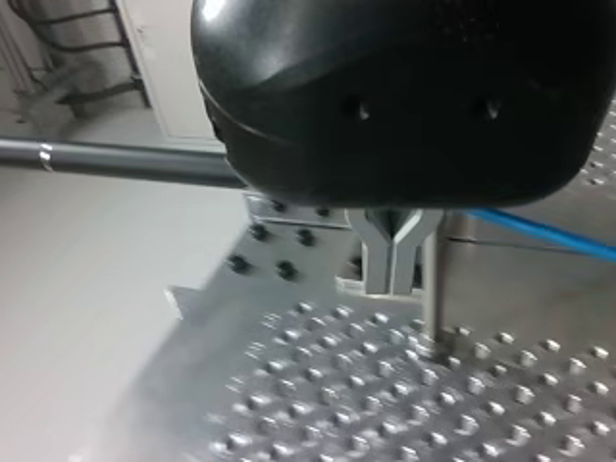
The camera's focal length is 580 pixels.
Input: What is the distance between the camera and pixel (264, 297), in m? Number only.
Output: 0.31
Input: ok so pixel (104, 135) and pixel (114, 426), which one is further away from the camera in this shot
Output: pixel (104, 135)
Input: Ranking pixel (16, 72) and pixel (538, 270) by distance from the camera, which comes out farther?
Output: pixel (16, 72)
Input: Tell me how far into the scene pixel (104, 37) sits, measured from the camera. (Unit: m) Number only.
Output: 2.09
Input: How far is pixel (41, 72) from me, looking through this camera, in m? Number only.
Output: 2.12
